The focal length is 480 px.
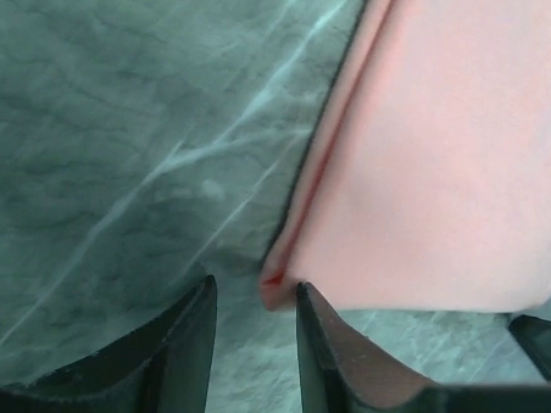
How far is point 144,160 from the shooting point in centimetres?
12.2

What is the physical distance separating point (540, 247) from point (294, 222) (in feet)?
0.524

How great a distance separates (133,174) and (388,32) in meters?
0.084

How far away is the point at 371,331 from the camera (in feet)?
0.724

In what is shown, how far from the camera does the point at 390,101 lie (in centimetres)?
15.1

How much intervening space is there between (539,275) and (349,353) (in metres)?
0.215

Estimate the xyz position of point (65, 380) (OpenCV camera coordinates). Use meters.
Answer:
(-0.031, 0.026, 0.069)

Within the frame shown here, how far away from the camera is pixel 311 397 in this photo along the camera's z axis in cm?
10.0

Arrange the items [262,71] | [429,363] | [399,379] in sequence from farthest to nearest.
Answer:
[429,363] → [262,71] → [399,379]

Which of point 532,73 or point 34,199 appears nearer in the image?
point 34,199

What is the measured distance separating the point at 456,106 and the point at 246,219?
0.277ft

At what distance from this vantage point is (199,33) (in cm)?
11.8

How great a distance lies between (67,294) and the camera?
0.404ft

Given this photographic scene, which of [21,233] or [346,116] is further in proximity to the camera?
[346,116]

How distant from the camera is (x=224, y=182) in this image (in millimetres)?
139

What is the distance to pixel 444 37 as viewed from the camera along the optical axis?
153mm

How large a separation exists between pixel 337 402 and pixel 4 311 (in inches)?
3.56

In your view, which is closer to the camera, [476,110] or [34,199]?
[34,199]

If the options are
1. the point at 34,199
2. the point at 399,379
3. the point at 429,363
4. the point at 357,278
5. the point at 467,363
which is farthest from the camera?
the point at 467,363

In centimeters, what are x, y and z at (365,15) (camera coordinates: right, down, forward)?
(2.6, -5.6, 14.2)

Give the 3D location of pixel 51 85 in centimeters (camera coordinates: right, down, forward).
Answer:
(-4.8, -2.6, 10.3)

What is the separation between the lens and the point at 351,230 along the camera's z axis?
161 millimetres

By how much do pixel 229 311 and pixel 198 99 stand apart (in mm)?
73
